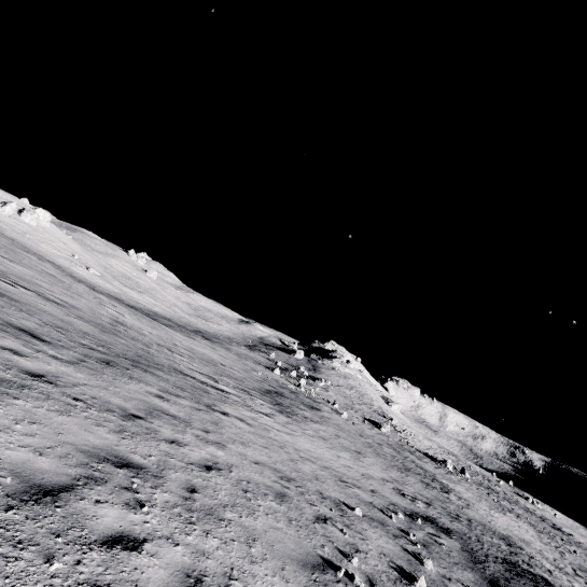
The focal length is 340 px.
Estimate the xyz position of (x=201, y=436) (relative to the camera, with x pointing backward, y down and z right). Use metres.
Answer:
(-9.81, 4.08, -2.55)

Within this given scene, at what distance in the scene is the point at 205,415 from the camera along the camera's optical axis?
40.1 feet

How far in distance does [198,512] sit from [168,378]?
30.5 feet

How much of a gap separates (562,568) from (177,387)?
90.5 ft

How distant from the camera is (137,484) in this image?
18.8ft

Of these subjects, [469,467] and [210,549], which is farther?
[469,467]

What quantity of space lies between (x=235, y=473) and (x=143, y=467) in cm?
286

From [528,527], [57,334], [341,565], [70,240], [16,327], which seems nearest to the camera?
[341,565]

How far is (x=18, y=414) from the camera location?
5.69 meters

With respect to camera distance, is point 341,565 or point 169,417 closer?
point 341,565

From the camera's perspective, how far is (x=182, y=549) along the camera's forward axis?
4.75 metres

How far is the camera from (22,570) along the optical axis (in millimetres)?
3233

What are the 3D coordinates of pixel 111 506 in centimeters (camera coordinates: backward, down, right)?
(-482, 295, -248)

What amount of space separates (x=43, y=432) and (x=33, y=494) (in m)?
1.61

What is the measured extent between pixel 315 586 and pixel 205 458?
3.83m

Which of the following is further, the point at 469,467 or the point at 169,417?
the point at 469,467

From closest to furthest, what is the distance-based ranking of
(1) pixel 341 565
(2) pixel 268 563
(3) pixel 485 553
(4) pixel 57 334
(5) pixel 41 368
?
1. (2) pixel 268 563
2. (1) pixel 341 565
3. (5) pixel 41 368
4. (4) pixel 57 334
5. (3) pixel 485 553

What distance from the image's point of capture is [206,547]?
5.07 m

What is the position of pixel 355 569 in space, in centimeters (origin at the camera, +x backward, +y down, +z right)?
(-707, 583, 133)

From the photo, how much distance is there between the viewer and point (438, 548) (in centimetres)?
1175

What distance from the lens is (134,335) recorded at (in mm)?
19744

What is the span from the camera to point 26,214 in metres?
58.2

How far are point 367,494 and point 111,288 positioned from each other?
56307 mm
